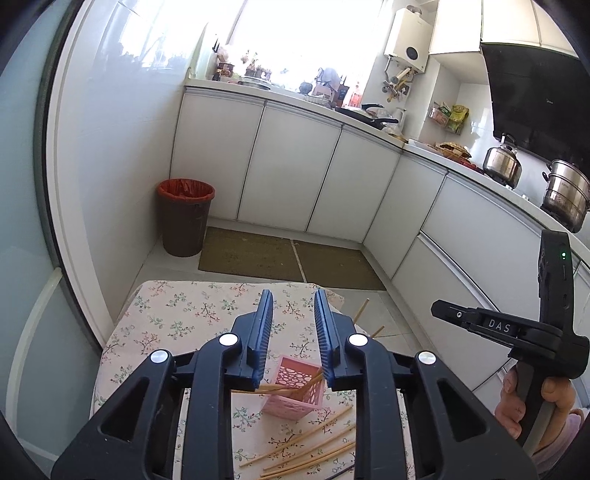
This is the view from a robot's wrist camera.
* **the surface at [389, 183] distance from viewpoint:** 1249 millimeters.
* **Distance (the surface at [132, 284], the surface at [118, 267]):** 171 millimeters.
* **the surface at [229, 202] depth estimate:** 1157 millimeters.
